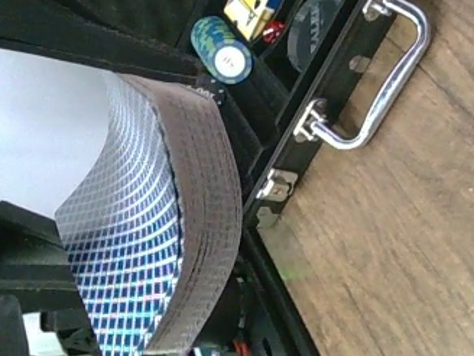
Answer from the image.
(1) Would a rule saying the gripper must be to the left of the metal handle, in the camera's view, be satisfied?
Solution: yes
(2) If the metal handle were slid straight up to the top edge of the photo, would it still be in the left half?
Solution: no
